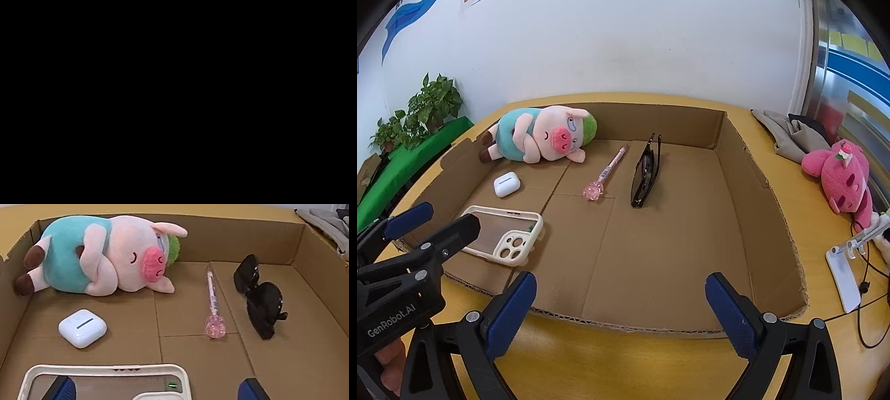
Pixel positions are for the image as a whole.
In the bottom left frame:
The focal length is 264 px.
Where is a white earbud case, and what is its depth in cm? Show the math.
Position in the image: (82, 328)
Edges: (66, 339), (99, 316)
Span in the image = √((99 - 66)² + (339 - 316)²) = 40 px
Actual span ≈ 4.1 cm
Distance from the camera = focal length × actual span / span in the image = 264 × 4.1 / 40 = 27.1 cm
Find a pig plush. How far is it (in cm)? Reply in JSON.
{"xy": [103, 260], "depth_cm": 28.7}
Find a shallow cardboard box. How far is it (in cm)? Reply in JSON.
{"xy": [342, 303], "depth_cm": 29.8}
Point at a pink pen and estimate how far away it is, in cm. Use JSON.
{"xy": [213, 307], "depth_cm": 30.7}
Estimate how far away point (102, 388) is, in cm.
22.4
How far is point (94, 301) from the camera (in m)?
0.32
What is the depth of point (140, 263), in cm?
29.7
